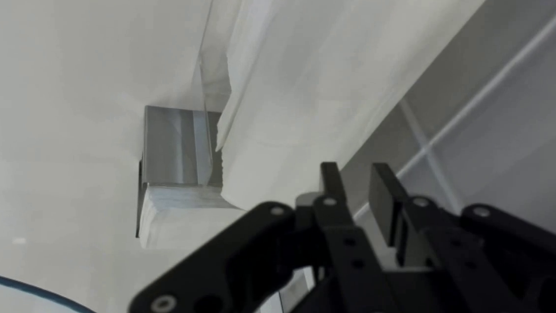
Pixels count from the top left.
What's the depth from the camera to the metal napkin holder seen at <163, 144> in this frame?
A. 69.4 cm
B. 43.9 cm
B. 43.9 cm
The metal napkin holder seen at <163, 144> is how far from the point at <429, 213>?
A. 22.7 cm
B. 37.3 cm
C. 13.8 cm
B. 37.3 cm
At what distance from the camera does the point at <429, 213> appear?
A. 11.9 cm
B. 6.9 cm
A. 11.9 cm
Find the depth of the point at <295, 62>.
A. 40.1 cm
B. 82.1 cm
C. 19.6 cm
C. 19.6 cm
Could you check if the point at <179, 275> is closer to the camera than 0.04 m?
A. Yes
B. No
B. No
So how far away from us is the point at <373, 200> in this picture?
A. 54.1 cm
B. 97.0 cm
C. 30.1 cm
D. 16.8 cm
D. 16.8 cm
